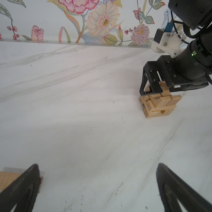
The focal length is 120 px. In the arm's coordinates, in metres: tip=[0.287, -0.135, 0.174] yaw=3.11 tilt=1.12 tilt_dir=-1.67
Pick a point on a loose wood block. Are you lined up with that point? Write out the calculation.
Loose wood block: at (4, 180)
Where the gripper would land if it went straight down: (85, 188)
Offset right in the picture ~ -0.140 m
Offset up in the picture ~ 0.009 m
Picture right, in the arm's axes = (cos(yaw), sin(yaw)) = (cos(3.11), sin(3.11)) = (-1.000, 0.032)
Picture up, in the arm's axes = (-sin(yaw), cos(yaw)) = (-0.032, -1.000)
Move = offset right * picture right + offset up * picture up = -0.140 * (-1.000, 0.032) + 0.009 * (-0.032, -1.000) = (0.140, -0.013) m
New position = tip + move = (0.287, -0.135) + (0.140, -0.013) = (0.427, -0.148) m
Distance to move = sqrt(0.140**2 + (-0.013)**2) = 0.141 m
Lined up (within 0.02 m)? 0.141 >= 0.02, so no
